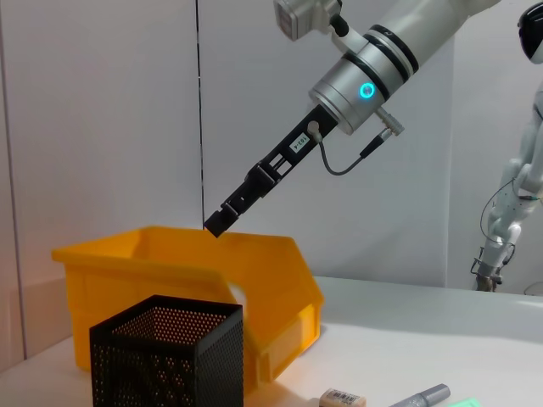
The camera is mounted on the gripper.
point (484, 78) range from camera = 2.529 m
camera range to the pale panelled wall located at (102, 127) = 0.630 m
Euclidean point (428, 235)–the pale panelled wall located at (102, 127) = 0.502 m
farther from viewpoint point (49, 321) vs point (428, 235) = point (428, 235)
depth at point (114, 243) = 0.545 m
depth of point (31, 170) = 0.529 m
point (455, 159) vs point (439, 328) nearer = point (439, 328)
